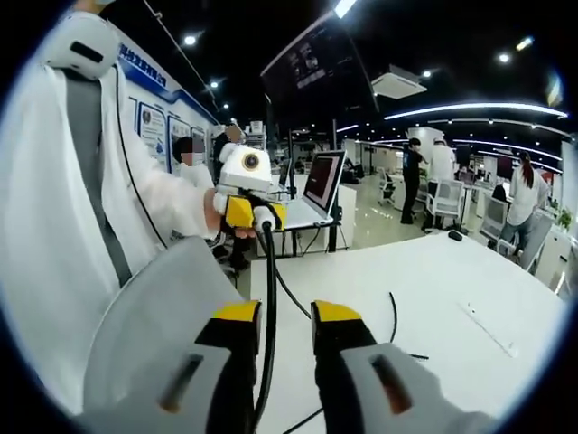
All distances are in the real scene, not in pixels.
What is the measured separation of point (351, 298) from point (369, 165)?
558.2 centimetres

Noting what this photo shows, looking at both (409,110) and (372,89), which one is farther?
(409,110)

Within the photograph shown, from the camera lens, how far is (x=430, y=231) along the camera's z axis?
2.421m

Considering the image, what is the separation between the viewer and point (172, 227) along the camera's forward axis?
12.35 inches

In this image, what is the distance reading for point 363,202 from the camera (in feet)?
15.226

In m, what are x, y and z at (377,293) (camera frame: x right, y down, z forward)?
(0.257, 0.220, 0.476)

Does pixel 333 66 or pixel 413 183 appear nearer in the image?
pixel 333 66

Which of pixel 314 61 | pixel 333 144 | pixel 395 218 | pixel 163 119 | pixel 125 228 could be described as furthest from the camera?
pixel 395 218

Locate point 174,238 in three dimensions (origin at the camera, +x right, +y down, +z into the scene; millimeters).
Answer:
(-223, 41, 322)

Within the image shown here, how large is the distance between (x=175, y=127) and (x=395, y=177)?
442.1 centimetres

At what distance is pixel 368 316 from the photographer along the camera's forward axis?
40.0 centimetres

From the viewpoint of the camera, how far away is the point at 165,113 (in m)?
1.838

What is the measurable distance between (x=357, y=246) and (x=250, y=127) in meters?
3.633

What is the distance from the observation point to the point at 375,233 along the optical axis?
2.804 m

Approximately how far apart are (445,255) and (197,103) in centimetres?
378.2

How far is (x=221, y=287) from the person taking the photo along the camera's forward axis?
1.273ft

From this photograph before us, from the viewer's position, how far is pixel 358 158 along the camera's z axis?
5.318 meters
